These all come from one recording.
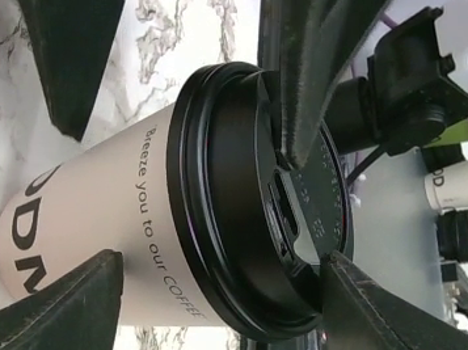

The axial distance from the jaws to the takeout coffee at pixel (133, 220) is 0.8 cm.
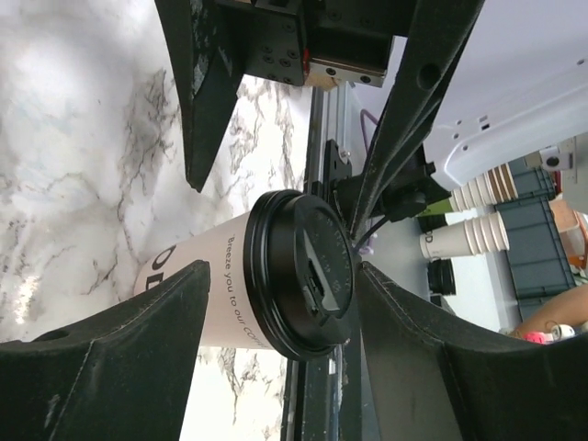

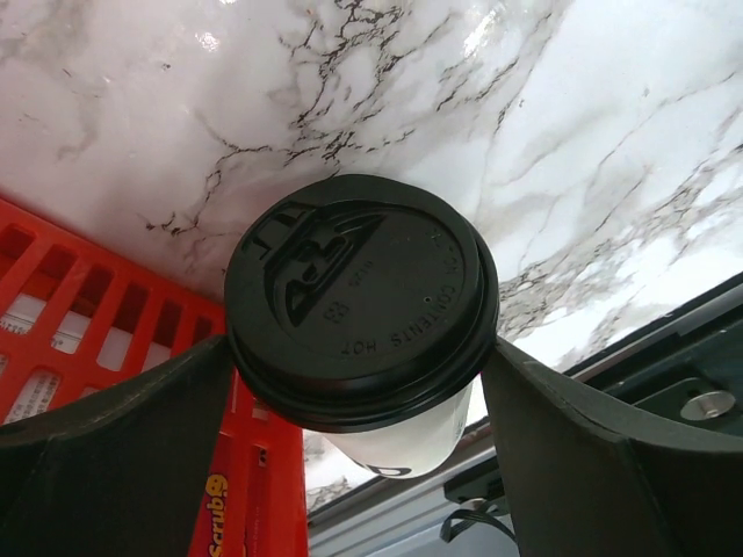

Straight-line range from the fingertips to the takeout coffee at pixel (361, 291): 2.4 cm.
